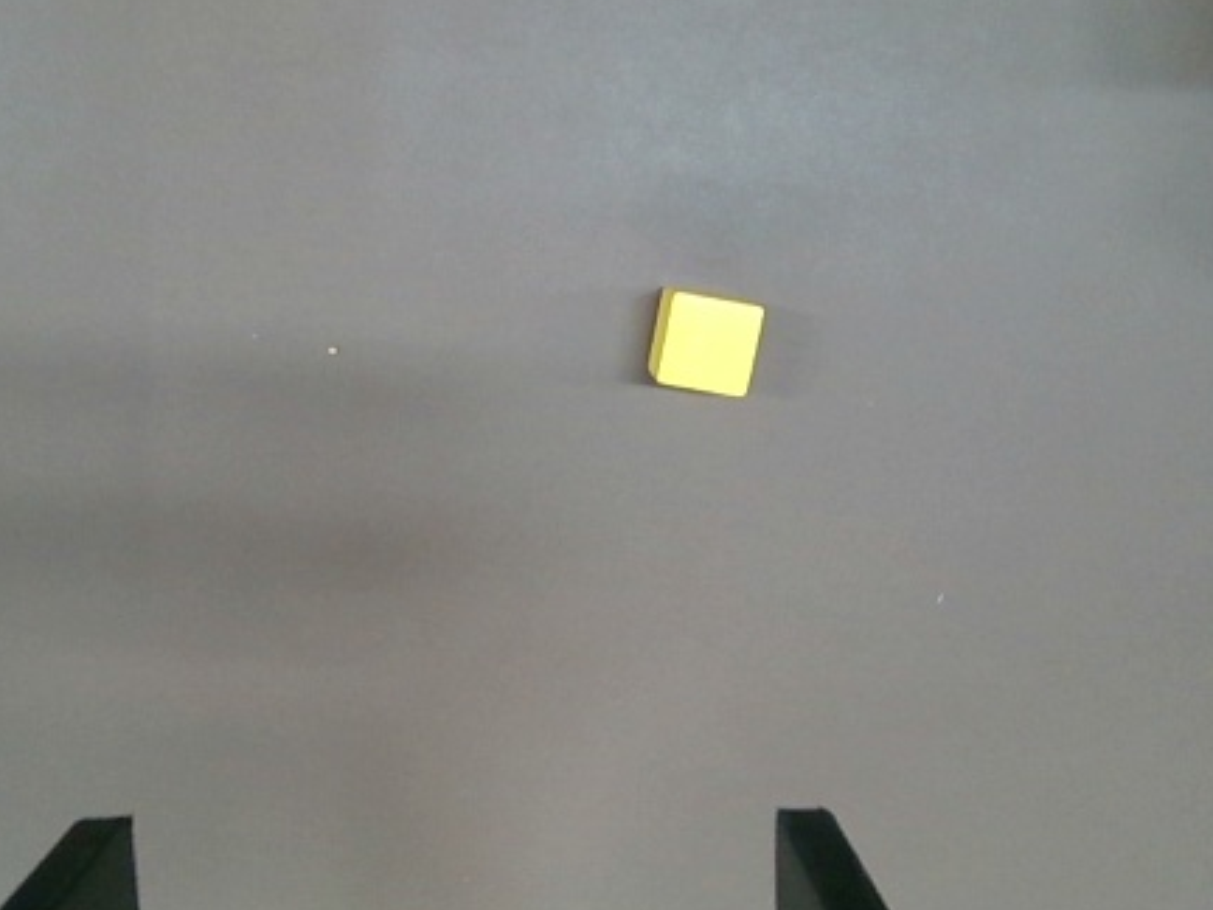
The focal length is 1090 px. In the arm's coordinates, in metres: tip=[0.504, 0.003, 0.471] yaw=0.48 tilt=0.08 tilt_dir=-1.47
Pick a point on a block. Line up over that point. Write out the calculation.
Block: at (706, 346)
Going straight down, the gripper lands at: (524, 387)
Offset right in the image ≈ 0.098 m
Offset up in the image ≈ 0.027 m
Image right, in the arm's axes = (cos(yaw), sin(yaw)) = (cos(0.48), sin(0.48)) = (0.887, 0.462)
Image up, in the arm's axes = (-sin(yaw), cos(yaw)) = (-0.462, 0.887)
Move = offset right * image right + offset up * image up = 0.098 * (0.887, 0.462) + 0.027 * (-0.462, 0.887) = (0.074, 0.069) m
New position = tip + move = (0.504, 0.003) + (0.074, 0.069) = (0.578, 0.072) m
Length of the move = sqrt(0.074^2 + 0.069^2) = 0.101 m
Already lined up (within 0.02 m)? 0.101 >= 0.02, so no
